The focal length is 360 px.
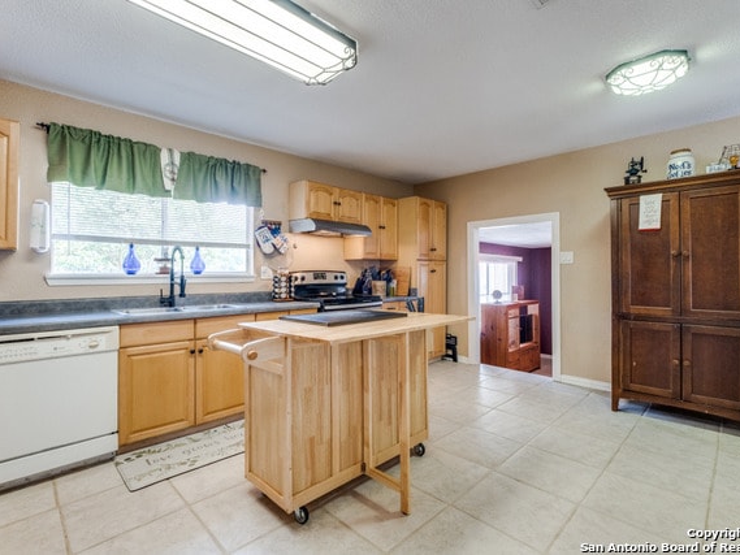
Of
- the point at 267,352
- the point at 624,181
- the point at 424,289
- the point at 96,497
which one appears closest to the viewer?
the point at 267,352

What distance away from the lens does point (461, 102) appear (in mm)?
2771

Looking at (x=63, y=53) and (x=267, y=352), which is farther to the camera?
(x=63, y=53)

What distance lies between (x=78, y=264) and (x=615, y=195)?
438cm

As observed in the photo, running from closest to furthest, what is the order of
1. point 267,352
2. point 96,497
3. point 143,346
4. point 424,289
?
point 267,352 < point 96,497 < point 143,346 < point 424,289

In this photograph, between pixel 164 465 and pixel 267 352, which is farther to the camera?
pixel 164 465

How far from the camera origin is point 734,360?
2.62 m

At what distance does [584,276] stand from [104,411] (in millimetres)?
4322

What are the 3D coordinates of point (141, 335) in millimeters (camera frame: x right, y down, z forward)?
(-1545, 396, 2451)

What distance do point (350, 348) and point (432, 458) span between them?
3.28 ft

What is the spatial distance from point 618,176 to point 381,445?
11.4 ft

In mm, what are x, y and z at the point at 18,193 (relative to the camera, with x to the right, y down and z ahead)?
(-2348, -565, 2432)

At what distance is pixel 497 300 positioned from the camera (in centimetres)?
676

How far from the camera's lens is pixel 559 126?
10.6 ft

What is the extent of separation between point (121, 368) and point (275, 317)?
44.7 inches

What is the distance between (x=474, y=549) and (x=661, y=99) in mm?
3282

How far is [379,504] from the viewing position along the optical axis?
73.7 inches

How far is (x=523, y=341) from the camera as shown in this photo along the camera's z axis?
6686 millimetres

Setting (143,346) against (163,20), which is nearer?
(163,20)

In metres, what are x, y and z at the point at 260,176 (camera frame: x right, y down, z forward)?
(-1.12, -1.05, 3.74)

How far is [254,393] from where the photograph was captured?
6.33 feet

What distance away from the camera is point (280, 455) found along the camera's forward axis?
1.77 m

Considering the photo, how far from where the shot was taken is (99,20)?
187 cm
